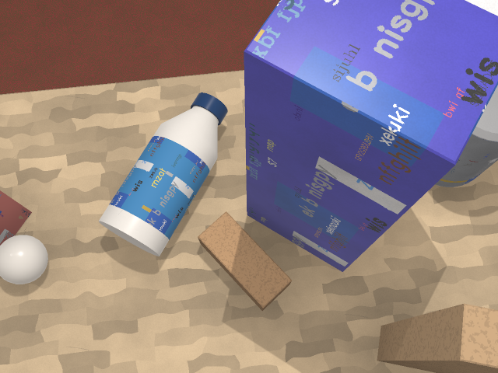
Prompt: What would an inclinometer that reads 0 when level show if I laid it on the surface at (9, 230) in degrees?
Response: 90

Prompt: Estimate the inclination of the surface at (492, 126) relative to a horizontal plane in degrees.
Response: 0

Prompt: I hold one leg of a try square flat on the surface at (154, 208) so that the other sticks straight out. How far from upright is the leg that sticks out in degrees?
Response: 26

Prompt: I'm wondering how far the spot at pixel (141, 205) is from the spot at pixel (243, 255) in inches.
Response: 3.5

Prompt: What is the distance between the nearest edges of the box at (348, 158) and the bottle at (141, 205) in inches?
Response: 1.7

